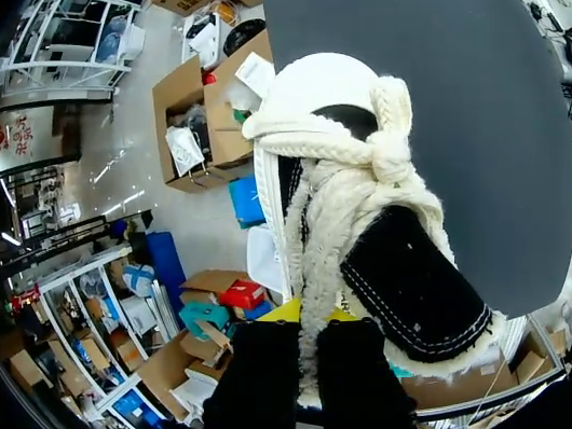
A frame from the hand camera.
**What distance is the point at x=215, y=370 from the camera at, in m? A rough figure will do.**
1.3 metres

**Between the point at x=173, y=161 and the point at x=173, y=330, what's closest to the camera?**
the point at x=173, y=161

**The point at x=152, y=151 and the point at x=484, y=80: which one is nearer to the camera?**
the point at x=484, y=80

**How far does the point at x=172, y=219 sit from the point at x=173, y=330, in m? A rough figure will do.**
1.0 metres

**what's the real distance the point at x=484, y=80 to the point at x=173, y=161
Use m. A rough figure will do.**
1.4 metres

